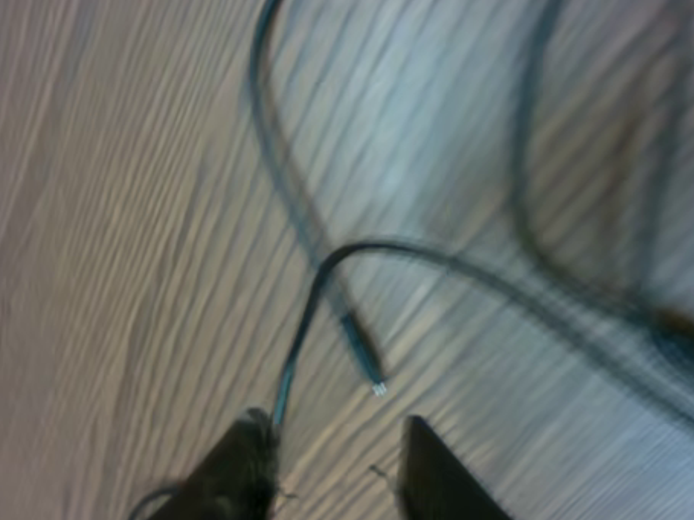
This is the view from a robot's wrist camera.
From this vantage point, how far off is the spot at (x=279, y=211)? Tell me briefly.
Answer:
The depth of the spot at (x=279, y=211) is 22.9 centimeters.
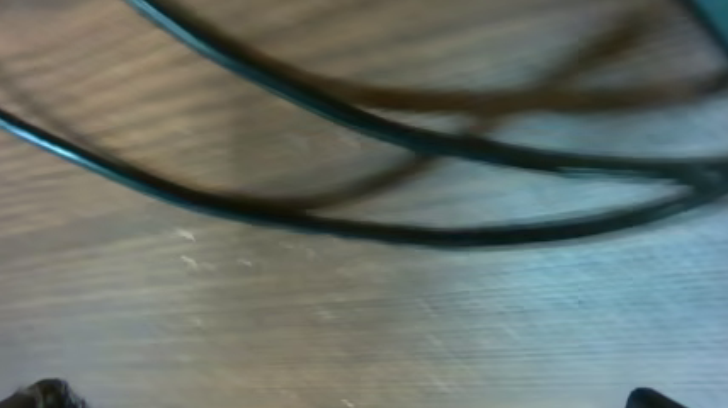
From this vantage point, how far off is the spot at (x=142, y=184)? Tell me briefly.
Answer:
The depth of the spot at (x=142, y=184) is 16.0 centimeters.
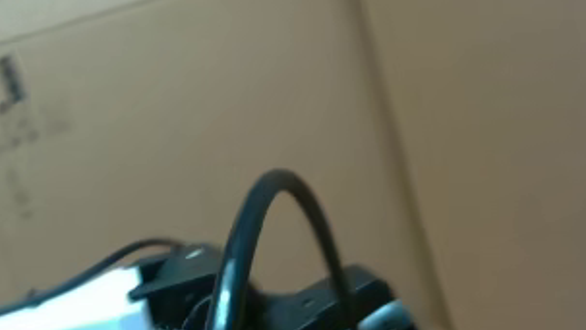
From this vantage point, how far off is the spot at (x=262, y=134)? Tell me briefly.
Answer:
The depth of the spot at (x=262, y=134) is 93.5 centimeters.
